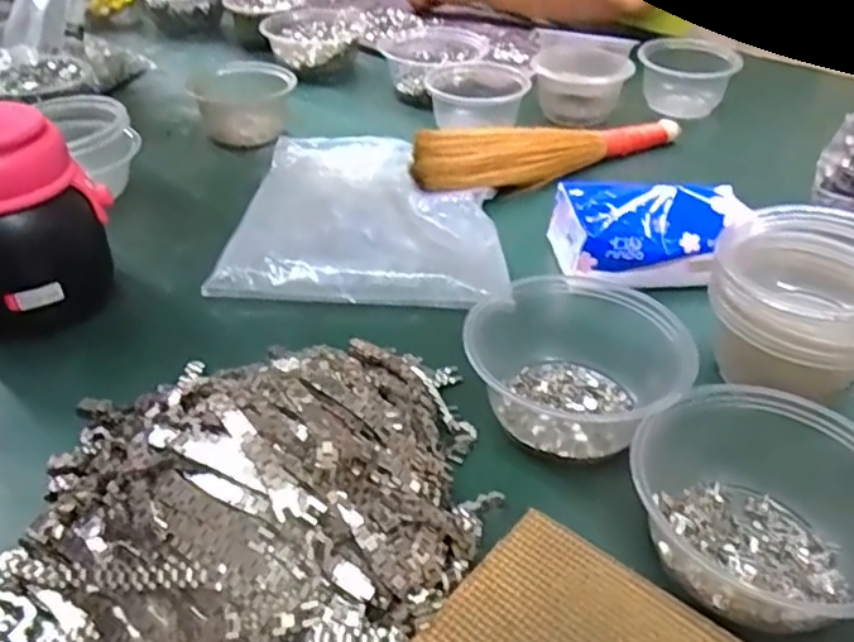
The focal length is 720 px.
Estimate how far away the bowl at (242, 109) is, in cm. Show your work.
Edge pixels: (187, 83), (297, 83)
Physical size ≈ 11.8 cm
Size in the image = 297 - 187 = 110 px
Depth = focal length * physical size / size in the image = 720 * 11.8 / 110 = 77.2 cm
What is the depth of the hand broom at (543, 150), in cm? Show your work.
Edge pixels: (412, 154), (673, 142)
Physical size ≈ 26.2 cm
Size in the image = sqrt((673 - 412)^2 + (154 - 142)^2) = 261 px
Depth = focal length * physical size / size in the image = 720 * 26.2 / 261 = 72.3 cm
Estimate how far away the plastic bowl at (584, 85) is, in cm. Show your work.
Edge pixels: (533, 68), (635, 68)
Physical size ≈ 11.9 cm
Size in the image = 635 - 533 = 102 px
Depth = focal length * physical size / size in the image = 720 * 11.9 / 102 = 84.0 cm
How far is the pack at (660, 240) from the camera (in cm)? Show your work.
Edge pixels: (553, 207), (748, 214)
Physical size ≈ 15.6 cm
Size in the image = sqrt((748 - 553)^2 + (214 - 207)^2) = 195 px
Depth = focal length * physical size / size in the image = 720 * 15.6 / 195 = 57.6 cm
